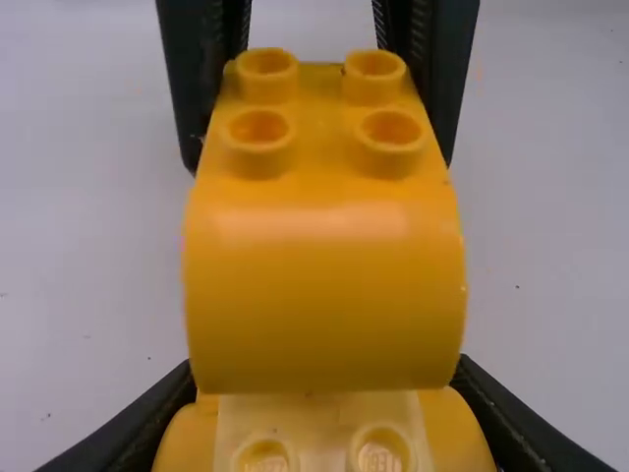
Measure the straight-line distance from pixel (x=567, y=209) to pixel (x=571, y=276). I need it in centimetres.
Somewhere around 3.2 centimetres.
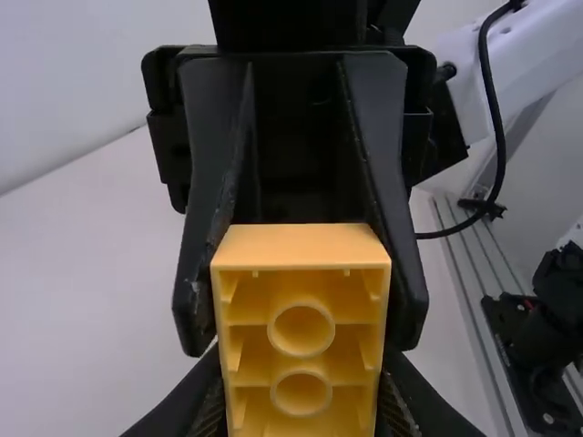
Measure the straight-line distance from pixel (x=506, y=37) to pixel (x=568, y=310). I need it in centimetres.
Somewhere around 30.8 centimetres.
